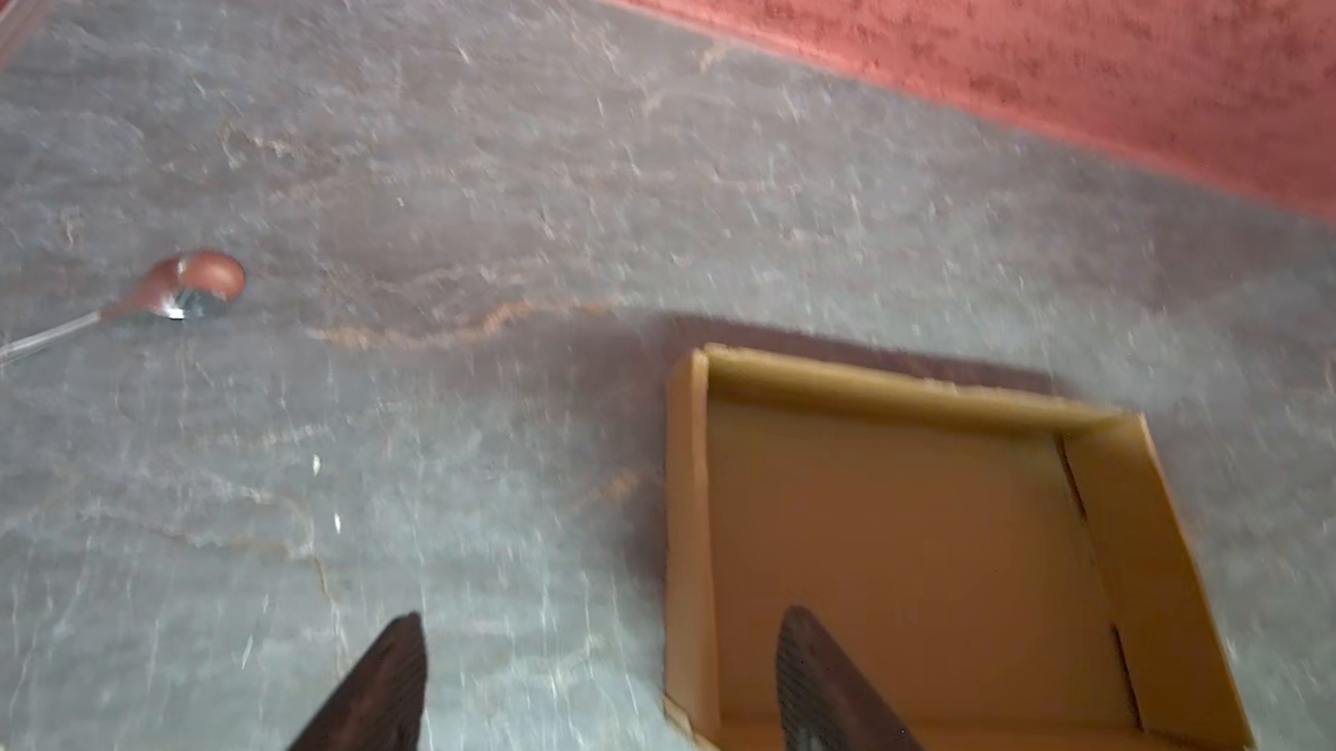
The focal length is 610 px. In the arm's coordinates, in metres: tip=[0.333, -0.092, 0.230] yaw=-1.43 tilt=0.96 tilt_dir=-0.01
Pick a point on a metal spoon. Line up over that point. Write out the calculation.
Metal spoon: pixel (51, 335)
Where the gripper would land: (491, 643)
Gap right in the picture ≈ -0.224 m
Gap up in the picture ≈ 0.127 m
Picture right, in the arm's axes = (cos(yaw), sin(yaw)) = (cos(-1.43), sin(-1.43)) = (0.140, -0.990)
Picture up, in the arm's axes = (-sin(yaw), cos(yaw)) = (0.990, 0.140)
Move = gap right * picture right + gap up * picture up = -0.224 * (0.140, -0.990) + 0.127 * (0.990, 0.140) = (0.094, 0.240) m
Target = tip + move = (0.333, -0.092) + (0.094, 0.240) = (0.427, 0.148) m
Length of the move = sqrt(0.094^2 + 0.240^2) = 0.258 m
Lined up to begin with (within 0.02 m)? 0.258 >= 0.02, so no
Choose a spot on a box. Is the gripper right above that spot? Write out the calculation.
Box: pixel (892, 559)
Where the gripper would land: (491, 643)
Gap right in the picture ≈ 0.223 m
Gap up in the picture ≈ 0.038 m
Picture right, in the arm's axes = (cos(yaw), sin(yaw)) = (cos(-1.43), sin(-1.43)) = (0.140, -0.990)
Picture up, in the arm's axes = (-sin(yaw), cos(yaw)) = (0.990, 0.140)
Move = gap right * picture right + gap up * picture up = 0.223 * (0.140, -0.990) + 0.038 * (0.990, 0.140) = (0.069, -0.215) m
Target = tip + move = (0.333, -0.092) + (0.069, -0.215) = (0.402, -0.307) m
Length of the move = sqrt(0.069^2 + (-0.215)^2) = 0.226 m
Lined up (within 0.02 m)? 0.226 >= 0.02, so no
